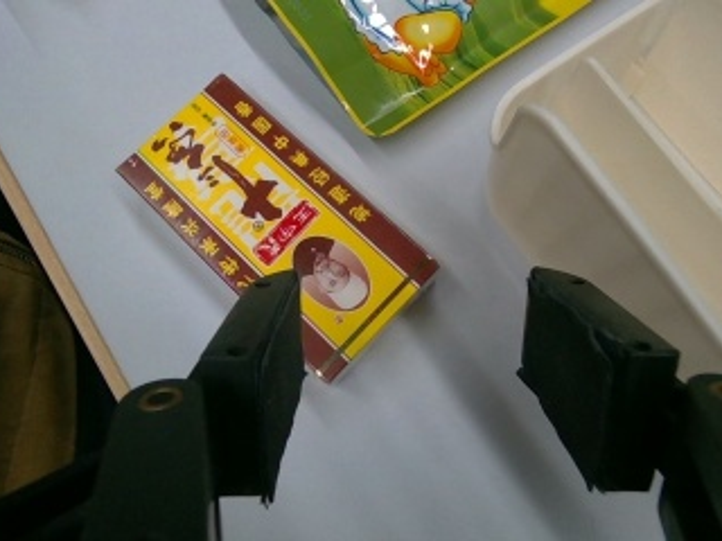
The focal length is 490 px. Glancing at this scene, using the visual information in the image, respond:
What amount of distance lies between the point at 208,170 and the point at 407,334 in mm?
101

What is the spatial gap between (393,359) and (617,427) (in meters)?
0.126

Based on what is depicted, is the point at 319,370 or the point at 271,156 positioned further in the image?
the point at 271,156

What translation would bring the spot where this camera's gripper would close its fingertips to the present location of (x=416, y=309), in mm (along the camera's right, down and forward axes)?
(11, 7, 86)

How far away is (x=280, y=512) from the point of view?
0.185m

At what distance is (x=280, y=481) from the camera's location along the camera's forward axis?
7.38 inches

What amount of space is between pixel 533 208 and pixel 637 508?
0.388 feet

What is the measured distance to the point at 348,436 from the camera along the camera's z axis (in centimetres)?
18.9

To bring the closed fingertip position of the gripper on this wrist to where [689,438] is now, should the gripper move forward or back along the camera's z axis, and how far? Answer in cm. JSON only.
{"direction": "back", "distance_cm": 4.8}

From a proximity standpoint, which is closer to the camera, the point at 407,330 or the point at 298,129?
the point at 407,330

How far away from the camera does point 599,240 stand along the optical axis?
0.126m

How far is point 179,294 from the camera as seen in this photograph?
0.207m

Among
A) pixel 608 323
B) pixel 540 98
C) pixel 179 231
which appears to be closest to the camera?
pixel 608 323

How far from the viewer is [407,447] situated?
7.34 inches

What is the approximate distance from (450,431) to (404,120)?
12.6 centimetres

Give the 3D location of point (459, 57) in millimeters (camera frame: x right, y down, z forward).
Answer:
(42, -90, 207)

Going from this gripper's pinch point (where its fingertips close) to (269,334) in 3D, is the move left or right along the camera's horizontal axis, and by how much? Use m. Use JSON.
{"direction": "left", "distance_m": 0.026}

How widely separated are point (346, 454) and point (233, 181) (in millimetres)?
114

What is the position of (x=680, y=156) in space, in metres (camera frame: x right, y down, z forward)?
(0.130, -0.046, 0.196)

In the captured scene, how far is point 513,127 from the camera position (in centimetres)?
13.1

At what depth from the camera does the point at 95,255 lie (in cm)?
21.3

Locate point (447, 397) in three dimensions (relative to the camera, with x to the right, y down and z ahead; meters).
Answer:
(0.034, 0.050, 0.189)

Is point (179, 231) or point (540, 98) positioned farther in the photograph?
point (179, 231)

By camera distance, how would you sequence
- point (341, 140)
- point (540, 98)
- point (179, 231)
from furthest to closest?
1. point (341, 140)
2. point (179, 231)
3. point (540, 98)

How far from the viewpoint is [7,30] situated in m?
0.241

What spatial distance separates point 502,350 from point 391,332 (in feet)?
0.145

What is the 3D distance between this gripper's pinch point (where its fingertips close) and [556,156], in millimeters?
53
